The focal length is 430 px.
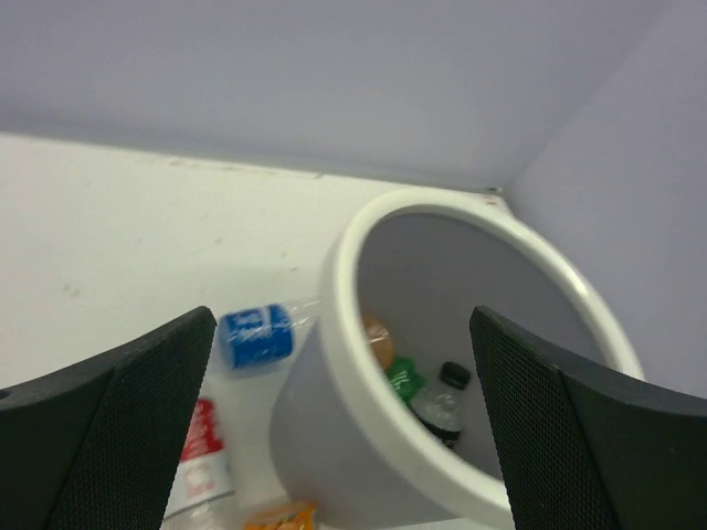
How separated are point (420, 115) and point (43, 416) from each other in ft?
2.46

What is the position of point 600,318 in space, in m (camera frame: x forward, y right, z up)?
(0.355, 0.199, -0.042)

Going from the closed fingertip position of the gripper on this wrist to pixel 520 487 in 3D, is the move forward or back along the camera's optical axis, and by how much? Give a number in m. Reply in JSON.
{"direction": "back", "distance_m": 0.042}

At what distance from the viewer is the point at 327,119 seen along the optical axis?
697 millimetres

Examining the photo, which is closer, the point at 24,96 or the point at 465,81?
the point at 24,96

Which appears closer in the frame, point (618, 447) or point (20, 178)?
point (618, 447)

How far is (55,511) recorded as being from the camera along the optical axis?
0.08 m

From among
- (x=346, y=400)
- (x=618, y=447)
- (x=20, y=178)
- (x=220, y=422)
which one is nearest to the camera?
(x=618, y=447)

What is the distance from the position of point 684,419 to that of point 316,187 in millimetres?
698

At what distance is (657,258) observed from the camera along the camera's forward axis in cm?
72.5

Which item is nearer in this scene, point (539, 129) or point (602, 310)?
point (602, 310)

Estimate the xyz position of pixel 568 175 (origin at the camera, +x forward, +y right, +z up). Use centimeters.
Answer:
(87.4, 42.4, 19.1)

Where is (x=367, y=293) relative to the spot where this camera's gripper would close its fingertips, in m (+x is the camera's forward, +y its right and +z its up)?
(0.270, 0.015, 0.001)

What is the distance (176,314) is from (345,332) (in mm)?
330

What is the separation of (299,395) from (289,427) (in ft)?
0.15

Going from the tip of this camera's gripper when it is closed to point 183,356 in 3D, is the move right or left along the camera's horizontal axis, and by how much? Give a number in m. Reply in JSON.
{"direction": "left", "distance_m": 0.045}

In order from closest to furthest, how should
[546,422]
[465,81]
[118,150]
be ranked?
[546,422] < [118,150] < [465,81]

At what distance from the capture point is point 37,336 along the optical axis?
0.42 metres

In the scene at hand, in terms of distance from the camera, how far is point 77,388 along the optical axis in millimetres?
83

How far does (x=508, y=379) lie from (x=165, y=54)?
0.60m

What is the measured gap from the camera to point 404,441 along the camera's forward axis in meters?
0.21

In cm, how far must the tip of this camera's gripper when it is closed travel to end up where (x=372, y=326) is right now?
29.9

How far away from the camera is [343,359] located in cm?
23.4

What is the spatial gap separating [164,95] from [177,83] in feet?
0.09

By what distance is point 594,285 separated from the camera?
2.684ft

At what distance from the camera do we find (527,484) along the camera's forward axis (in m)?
0.10

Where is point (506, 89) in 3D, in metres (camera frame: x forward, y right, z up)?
(0.751, 0.256, 0.314)
